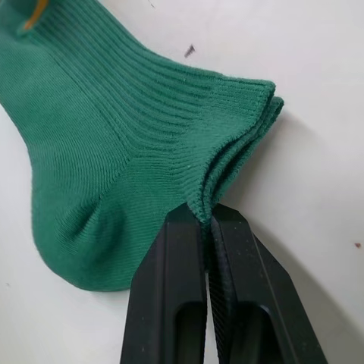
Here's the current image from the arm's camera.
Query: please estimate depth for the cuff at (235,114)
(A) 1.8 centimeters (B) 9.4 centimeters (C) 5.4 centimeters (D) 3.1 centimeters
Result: (B) 9.4 centimeters
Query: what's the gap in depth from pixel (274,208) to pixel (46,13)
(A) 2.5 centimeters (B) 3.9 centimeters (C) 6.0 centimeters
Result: (C) 6.0 centimeters
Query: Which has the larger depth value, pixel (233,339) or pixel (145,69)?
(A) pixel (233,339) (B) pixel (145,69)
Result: (B) pixel (145,69)
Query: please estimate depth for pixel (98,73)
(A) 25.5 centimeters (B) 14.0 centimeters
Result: (B) 14.0 centimeters
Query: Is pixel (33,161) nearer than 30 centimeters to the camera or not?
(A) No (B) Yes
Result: (B) Yes
